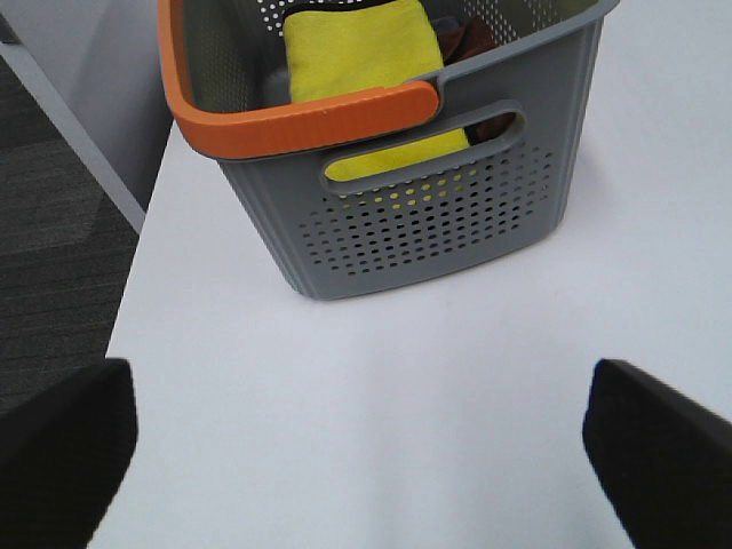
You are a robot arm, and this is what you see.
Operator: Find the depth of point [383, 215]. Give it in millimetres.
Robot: 364 mm
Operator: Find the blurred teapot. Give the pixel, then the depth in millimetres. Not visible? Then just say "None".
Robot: None
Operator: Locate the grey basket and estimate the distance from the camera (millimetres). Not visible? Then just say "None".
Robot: [400, 195], 351 mm
